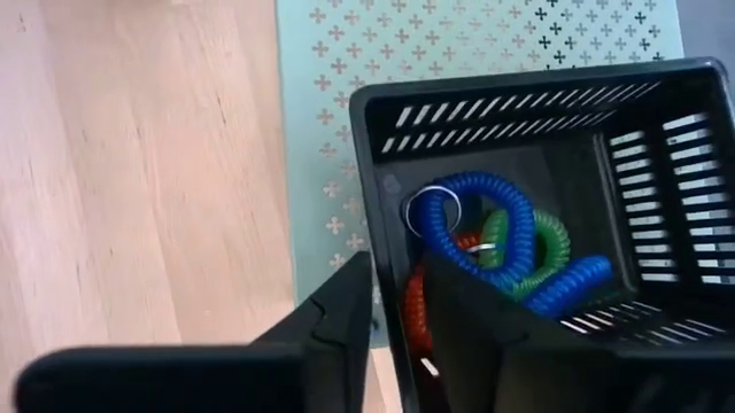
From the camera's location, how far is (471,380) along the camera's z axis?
0.072 metres

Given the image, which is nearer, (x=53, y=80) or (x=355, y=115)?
(x=355, y=115)

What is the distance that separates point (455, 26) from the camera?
7.34 inches

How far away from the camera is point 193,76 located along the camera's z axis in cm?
30.5

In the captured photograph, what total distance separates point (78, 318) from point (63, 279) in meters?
0.031

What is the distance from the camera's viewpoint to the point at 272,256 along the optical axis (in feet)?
0.999

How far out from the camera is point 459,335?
77 millimetres

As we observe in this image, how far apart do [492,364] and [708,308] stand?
0.503 ft

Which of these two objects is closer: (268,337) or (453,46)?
(268,337)

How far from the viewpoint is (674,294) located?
0.548ft

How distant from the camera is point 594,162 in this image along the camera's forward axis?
0.633 feet

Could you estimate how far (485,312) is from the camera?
0.068 m

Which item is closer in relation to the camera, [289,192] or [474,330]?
[474,330]

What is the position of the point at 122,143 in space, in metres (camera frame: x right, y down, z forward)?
(-0.190, -0.048, 0.289)

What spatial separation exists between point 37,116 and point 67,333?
163 millimetres

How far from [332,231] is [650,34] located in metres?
0.213

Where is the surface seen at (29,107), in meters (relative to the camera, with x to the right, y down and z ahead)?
(-0.252, -0.074, 0.277)
